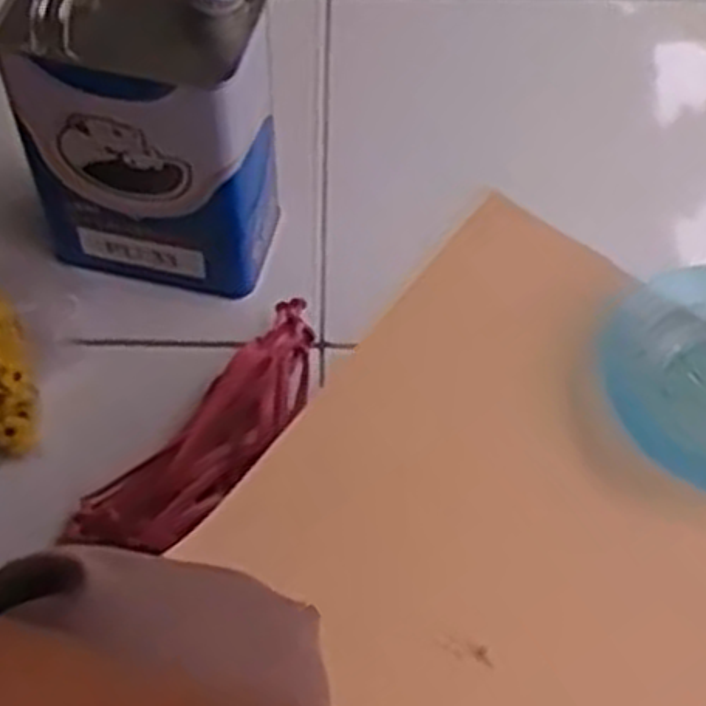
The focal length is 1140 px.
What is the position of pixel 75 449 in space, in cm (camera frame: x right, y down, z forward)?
(-20.5, 6.9, 85.3)

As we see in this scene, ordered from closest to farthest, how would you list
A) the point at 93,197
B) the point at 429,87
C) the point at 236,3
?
the point at 236,3 < the point at 93,197 < the point at 429,87

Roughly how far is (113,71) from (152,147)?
0.208ft

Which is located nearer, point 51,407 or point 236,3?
point 236,3

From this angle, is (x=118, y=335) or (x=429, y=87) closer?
(x=118, y=335)

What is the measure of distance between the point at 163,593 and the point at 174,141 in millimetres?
425

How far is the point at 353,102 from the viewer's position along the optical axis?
0.994m

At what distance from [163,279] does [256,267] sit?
71 millimetres

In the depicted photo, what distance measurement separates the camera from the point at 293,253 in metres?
0.930

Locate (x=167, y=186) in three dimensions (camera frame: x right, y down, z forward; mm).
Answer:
(-128, -115, 779)

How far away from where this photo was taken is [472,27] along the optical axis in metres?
0.982

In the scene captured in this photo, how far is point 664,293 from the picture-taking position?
1.928 feet

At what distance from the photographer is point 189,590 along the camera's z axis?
14.82 inches

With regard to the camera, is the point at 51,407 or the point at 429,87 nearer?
the point at 51,407

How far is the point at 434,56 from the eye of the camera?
0.990m

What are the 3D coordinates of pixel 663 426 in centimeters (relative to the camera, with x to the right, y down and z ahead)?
(14.7, 3.3, 55.2)

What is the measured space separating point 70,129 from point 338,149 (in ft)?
0.985

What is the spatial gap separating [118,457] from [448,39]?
0.456 meters

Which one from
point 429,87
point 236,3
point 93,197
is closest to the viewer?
point 236,3

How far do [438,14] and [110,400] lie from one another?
1.466ft

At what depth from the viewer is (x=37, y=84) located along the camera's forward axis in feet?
2.344

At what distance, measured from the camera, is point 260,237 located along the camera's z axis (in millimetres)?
858

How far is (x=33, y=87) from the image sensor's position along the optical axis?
0.717 metres
